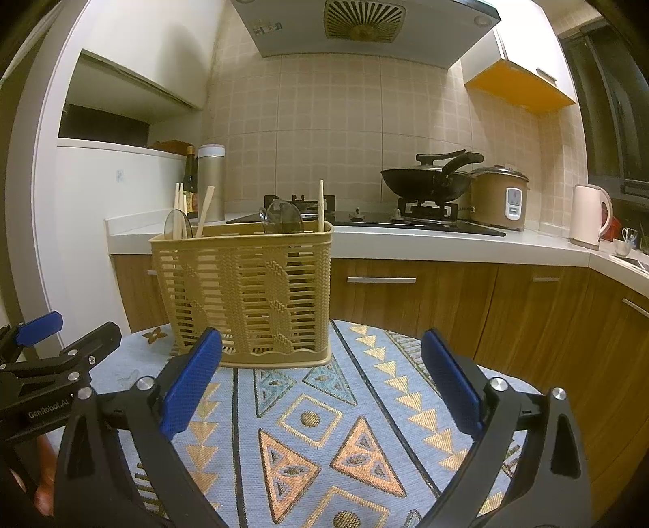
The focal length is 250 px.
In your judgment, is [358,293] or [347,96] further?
[347,96]

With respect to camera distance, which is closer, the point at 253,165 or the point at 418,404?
the point at 418,404

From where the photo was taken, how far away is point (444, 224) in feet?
2.148

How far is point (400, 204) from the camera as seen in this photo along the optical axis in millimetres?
770

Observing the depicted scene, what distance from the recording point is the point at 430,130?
0.929 m

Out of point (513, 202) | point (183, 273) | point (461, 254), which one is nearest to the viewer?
point (183, 273)

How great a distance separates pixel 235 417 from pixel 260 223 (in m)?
0.208

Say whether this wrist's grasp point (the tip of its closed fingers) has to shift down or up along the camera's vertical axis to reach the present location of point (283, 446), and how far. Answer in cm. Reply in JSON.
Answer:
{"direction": "down", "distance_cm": 10.9}

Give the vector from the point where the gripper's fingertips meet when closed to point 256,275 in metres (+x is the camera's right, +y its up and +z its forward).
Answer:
(-0.061, 0.026, 0.093)

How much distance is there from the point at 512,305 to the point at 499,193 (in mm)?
477

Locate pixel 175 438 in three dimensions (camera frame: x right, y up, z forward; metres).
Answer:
(-0.127, -0.150, 0.148)

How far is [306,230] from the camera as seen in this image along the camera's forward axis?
10.95 inches

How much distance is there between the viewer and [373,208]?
1035 millimetres

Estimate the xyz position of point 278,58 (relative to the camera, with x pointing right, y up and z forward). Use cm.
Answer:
(-20.7, 95.8, 85.4)

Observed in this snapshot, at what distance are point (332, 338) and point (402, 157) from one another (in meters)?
0.925

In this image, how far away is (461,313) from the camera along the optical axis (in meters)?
0.533

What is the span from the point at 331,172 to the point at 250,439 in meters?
0.996

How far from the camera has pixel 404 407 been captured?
0.645 feet

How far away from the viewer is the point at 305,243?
21.7 cm

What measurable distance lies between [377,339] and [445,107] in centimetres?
113.1

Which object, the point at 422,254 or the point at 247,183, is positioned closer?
the point at 422,254

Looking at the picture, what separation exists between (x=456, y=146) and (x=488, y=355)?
2.950 feet

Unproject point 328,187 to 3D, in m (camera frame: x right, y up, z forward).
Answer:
(0.024, 0.325, 1.019)

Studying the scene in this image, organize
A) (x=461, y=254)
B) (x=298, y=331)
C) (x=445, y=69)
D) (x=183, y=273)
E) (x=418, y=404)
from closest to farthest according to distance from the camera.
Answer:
(x=418, y=404), (x=183, y=273), (x=298, y=331), (x=461, y=254), (x=445, y=69)

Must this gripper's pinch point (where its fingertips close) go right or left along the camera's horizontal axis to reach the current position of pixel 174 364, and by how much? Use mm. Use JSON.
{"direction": "left", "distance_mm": 55}

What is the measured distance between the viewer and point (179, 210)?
0.852 ft

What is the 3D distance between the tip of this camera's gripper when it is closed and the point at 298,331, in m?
0.126
